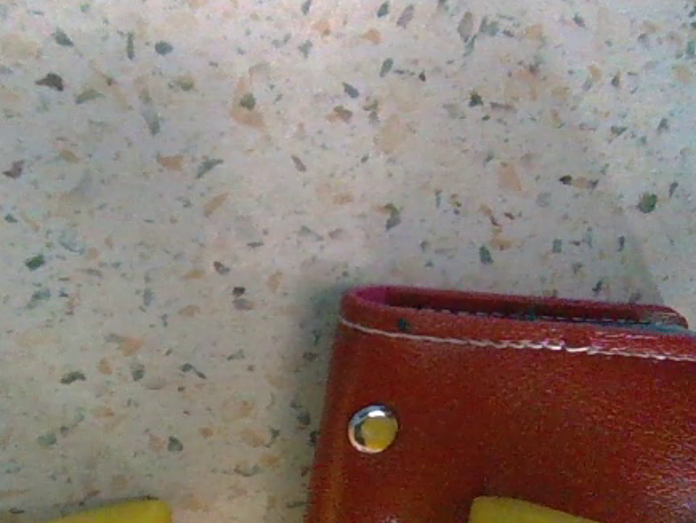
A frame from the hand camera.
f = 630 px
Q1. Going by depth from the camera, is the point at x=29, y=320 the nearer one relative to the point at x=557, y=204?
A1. yep

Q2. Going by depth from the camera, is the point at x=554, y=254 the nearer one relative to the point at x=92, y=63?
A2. nope

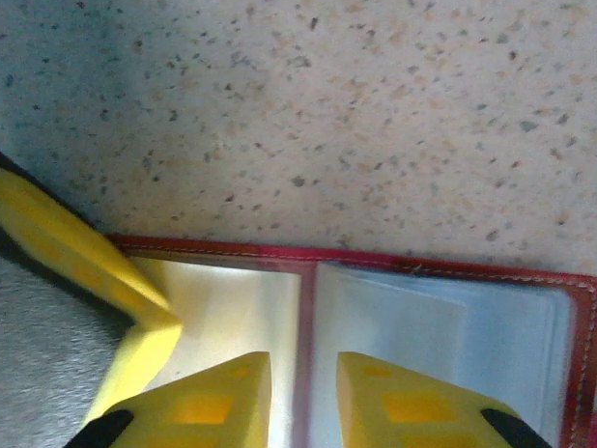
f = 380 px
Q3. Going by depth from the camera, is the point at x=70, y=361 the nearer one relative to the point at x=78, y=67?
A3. yep

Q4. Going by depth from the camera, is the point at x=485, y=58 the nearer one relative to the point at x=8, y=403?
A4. nope

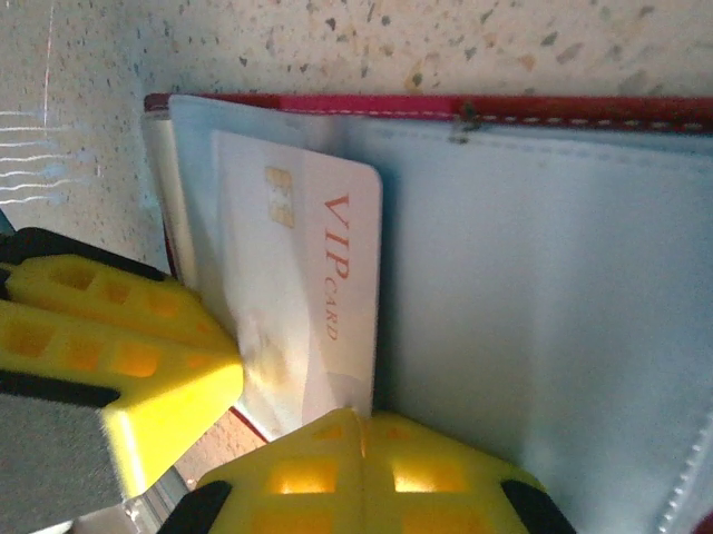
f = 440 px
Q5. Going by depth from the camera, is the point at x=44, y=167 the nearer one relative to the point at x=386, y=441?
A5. nope

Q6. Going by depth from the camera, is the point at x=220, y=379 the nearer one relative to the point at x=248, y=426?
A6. yep

